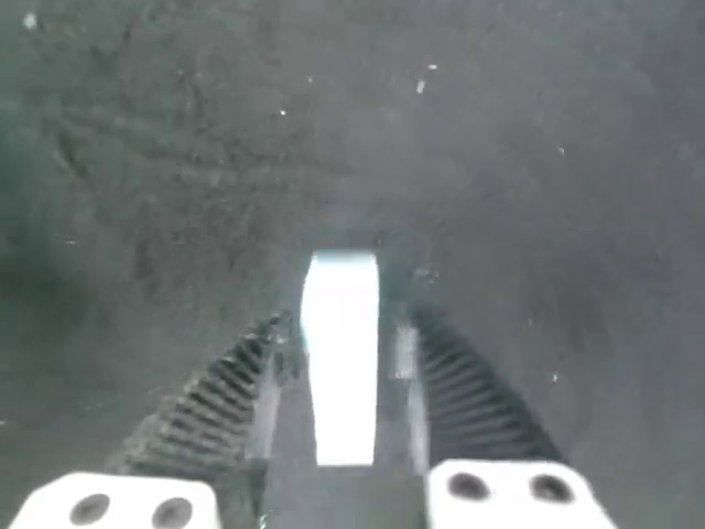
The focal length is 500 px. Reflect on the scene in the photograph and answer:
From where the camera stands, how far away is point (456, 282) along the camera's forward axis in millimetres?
137

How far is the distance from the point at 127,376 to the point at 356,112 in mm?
103

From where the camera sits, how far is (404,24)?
0.380 feet

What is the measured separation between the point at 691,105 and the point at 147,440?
140mm

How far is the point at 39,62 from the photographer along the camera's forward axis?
0.121 m

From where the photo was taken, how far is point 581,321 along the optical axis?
0.140m

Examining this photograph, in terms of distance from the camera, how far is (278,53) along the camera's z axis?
0.119 metres

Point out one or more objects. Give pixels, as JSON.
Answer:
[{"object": "pale strip", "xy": [340, 375]}]

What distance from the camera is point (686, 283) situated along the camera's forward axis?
13.6cm

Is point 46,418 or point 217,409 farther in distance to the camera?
point 46,418

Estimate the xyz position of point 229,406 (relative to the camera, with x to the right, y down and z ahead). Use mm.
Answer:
(-22, 28, 94)

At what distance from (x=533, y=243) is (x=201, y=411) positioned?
9.2cm

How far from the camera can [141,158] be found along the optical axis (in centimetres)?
12.8

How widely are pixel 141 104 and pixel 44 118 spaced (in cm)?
2.5

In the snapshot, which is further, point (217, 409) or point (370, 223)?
point (370, 223)

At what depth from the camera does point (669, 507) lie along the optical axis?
0.532 ft

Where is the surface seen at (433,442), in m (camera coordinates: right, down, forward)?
(0.015, 0.032, 0.086)
